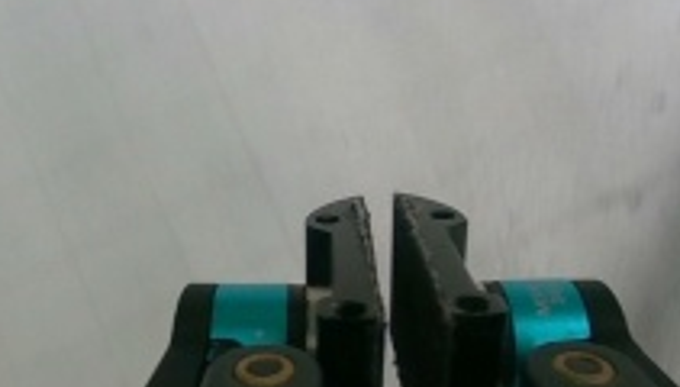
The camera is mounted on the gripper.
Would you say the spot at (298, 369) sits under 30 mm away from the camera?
No

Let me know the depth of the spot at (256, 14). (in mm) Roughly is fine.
167 mm

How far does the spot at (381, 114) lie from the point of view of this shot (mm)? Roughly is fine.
163 mm

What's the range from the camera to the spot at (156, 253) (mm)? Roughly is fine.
161 mm

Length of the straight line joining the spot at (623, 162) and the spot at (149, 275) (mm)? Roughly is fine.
110 mm

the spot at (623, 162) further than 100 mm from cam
Yes

